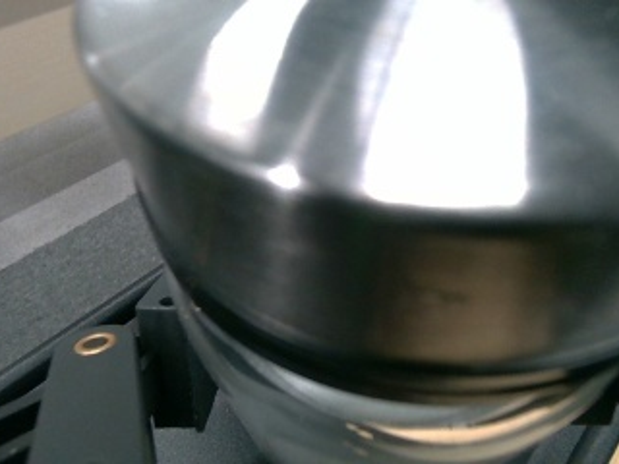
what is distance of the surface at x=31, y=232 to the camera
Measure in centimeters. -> Approximately 150.9 cm.
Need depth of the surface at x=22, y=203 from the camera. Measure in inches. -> Approximately 63.2 in.
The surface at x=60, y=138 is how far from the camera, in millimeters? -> Approximately 1846 mm.
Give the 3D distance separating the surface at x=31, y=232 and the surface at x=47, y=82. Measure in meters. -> Approximately 0.532 m.
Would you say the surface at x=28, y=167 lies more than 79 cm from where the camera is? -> Yes.
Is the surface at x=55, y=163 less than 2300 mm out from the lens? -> Yes.
